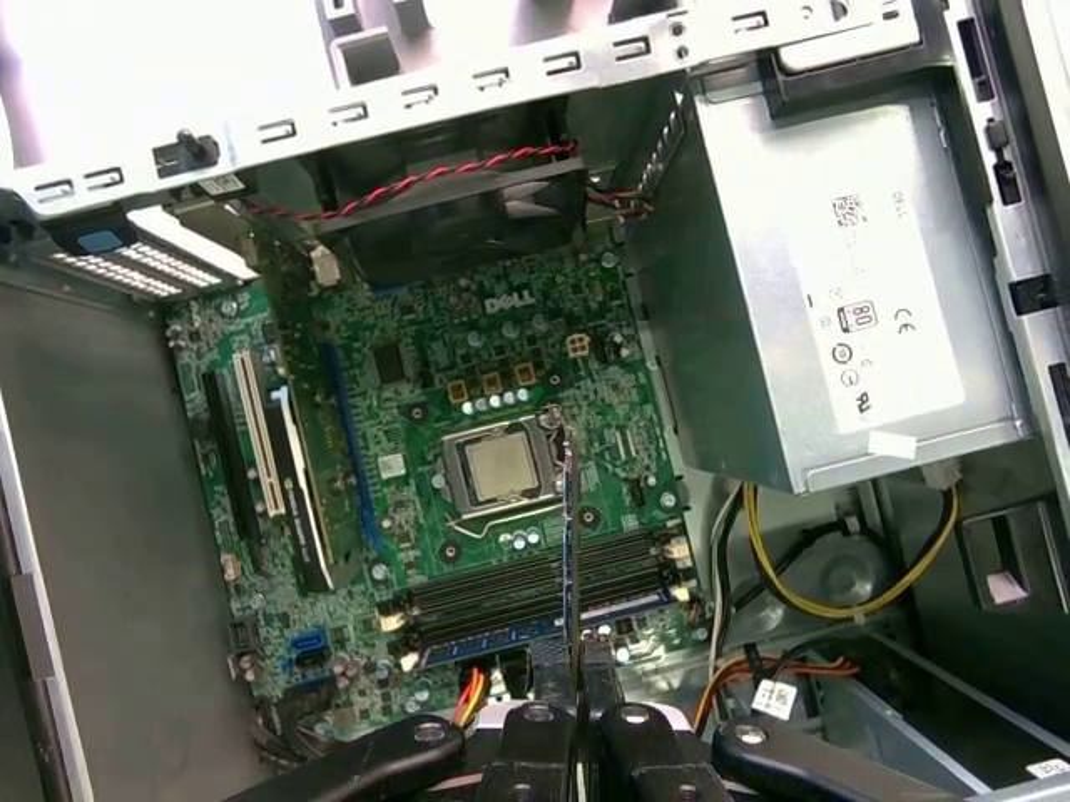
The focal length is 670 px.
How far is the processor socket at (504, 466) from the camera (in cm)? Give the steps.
Real span ≈ 5.7 cm
Opposite edges: (446, 480), (552, 455)
Span in pixels = √((552 - 446)² + (480 - 455)²) = 109 px
Distance from the camera = focal length × real span / span in pixels = 670 × 5.7 / 109 = 35.0 cm
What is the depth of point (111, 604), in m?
0.26
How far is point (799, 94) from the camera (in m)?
0.21
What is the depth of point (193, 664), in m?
0.31
